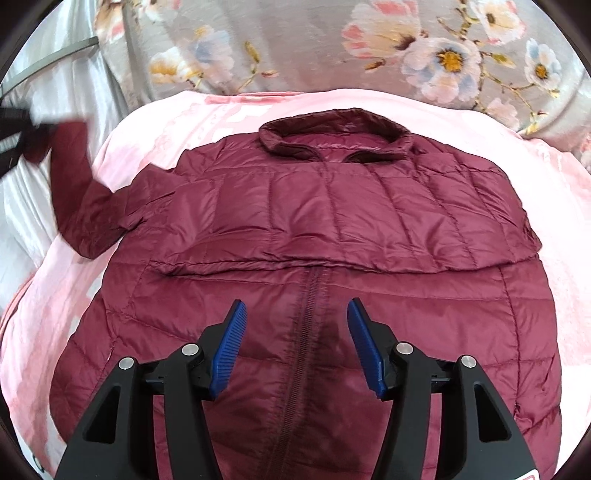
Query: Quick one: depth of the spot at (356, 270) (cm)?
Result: About 17.4 centimeters
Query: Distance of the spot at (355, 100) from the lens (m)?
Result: About 0.415 meters
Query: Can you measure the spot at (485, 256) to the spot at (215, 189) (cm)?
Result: About 30.2 centimeters
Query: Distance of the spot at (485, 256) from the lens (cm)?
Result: About 16.2 centimeters
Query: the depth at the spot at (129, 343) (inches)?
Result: About 5.7 inches
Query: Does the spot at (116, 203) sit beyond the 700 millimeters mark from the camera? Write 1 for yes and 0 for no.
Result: 0
